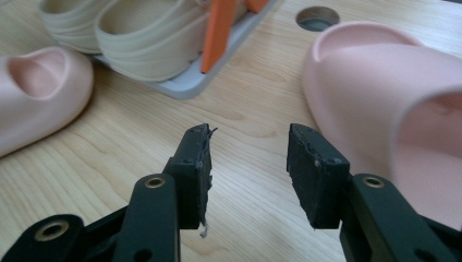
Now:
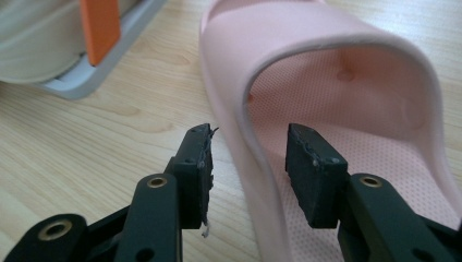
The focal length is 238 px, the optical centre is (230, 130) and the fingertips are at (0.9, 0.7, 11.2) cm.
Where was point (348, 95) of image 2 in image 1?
[442, 126]
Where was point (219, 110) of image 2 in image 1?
[331, 128]
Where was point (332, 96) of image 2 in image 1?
[427, 125]
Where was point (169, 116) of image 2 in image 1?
[271, 124]
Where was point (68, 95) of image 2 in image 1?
[178, 95]
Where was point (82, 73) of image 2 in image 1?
[192, 78]
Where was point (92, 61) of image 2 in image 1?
[203, 69]
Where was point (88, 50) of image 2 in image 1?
[203, 60]
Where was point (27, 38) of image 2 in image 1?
[163, 45]
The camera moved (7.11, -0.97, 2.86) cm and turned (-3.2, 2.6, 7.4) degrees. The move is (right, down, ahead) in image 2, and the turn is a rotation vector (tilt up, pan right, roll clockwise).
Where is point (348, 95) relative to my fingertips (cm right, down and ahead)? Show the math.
Match in image 1: (442, 126)
Lens distortion: small
Without the rotation = (442, 126) rotated by (3.2, -2.6, -7.4) degrees = (421, 87)
Parallax in x = 421 - 348 = 73 px
Pixels from centre = 421 - 230 = 191 px
Depth = (focal length * move right - pixels from centre * move ahead) / parallax = (238 * 7.11 - 191 * 2.86) / 73 = (1692.18 - 546.26) / 73 = 1145.92 / 73 = 15.7 cm
Right of the camera = (x - centre x) * depth / focal length = (348 - 230) * 15.7 / 238 = 7.8 cm
Down from the camera = (y - centre y) * depth / focal length = (95 - 130) * 15.7 / 238 = -2.3 cm
Offset = (right, down, depth) - fingertips = (7.8, -2.3, 15.7) - (0.9, 0.7, 11.2) = (6.9, -3.0, 4.5) cm
Between the fingers? no
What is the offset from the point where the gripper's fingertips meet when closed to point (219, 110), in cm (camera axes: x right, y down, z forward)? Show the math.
Match in image 1: (331, 128)
Lens distortion: small
Without the rotation = (331, 128) rotated by (3.2, -2.6, -7.4) degrees = (317, 103)
Parallax in x = 317 - 219 = 98 px
Pixels from centre = 317 - 230 = 87 px
Depth = (focal length * move right - pixels from centre * move ahead) / parallax = (238 * 7.11 - 87 * 2.86) / 98 = (1692.18 - 248.82) / 98 = 1443.36 / 98 = 14.7 cm
Right of the camera = (x - centre x) * depth / focal length = (219 - 230) * 14.7 / 238 = -0.7 cm
Down from the camera = (y - centre y) * depth / focal length = (110 - 130) * 14.7 / 238 = -1.2 cm
Offset = (right, down, depth) - fingertips = (-0.7, -1.2, 14.7) - (0.9, 0.7, 11.2) = (-1.6, -1.9, 3.5) cm
Between the fingers? no
